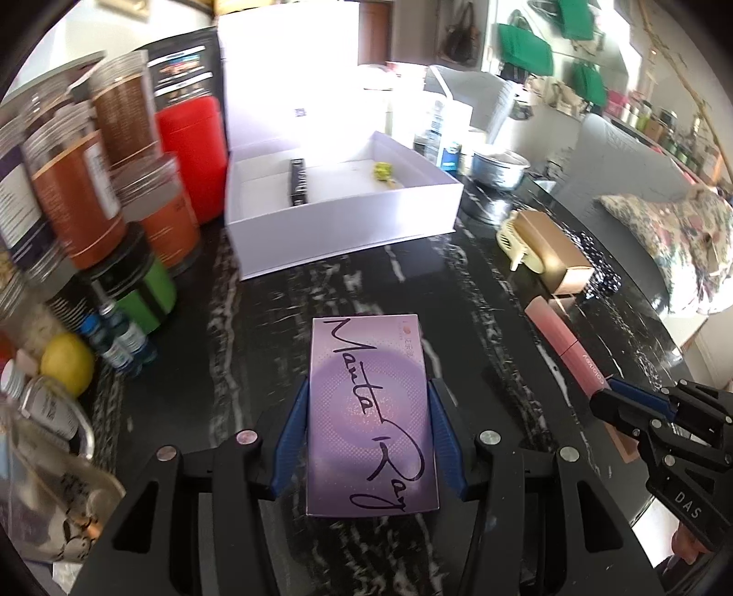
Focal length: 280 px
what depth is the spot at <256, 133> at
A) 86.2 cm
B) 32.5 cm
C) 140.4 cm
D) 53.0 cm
B

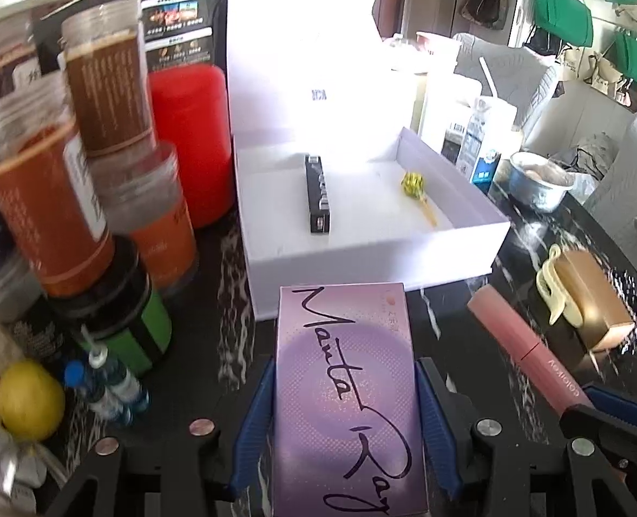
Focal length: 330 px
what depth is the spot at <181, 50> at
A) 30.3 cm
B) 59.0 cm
A

